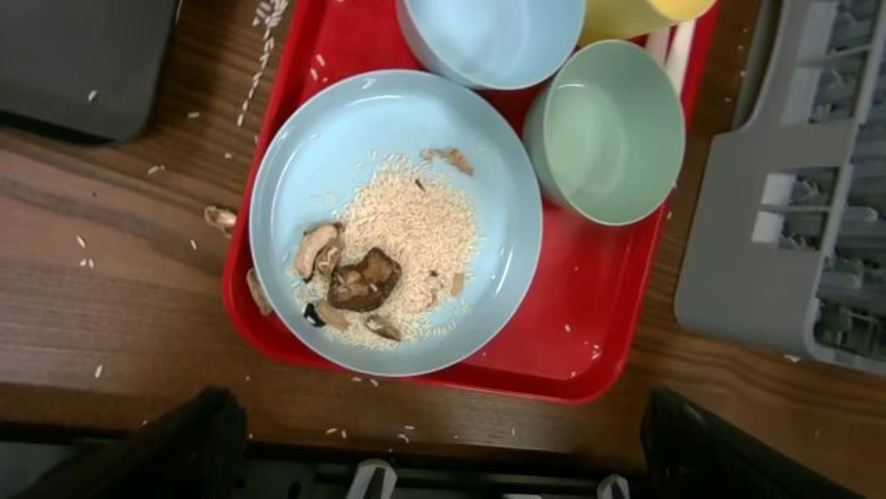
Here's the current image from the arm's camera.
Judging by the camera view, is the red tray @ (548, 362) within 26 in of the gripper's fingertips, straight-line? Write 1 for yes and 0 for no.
1
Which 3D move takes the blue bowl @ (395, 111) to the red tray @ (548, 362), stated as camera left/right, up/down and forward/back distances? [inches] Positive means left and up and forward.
[-4.4, -6.8, 2.5]
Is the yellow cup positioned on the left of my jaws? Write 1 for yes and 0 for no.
0
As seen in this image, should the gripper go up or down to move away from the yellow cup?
down
